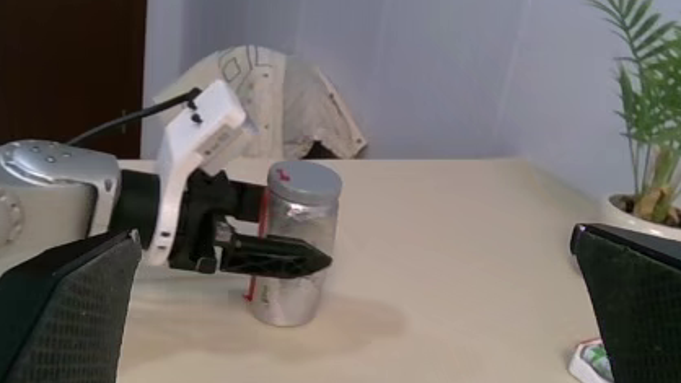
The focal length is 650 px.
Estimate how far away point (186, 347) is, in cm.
42.0
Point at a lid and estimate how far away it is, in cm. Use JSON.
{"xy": [298, 181], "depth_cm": 42.1}
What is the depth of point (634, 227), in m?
0.59
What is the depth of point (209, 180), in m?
0.38
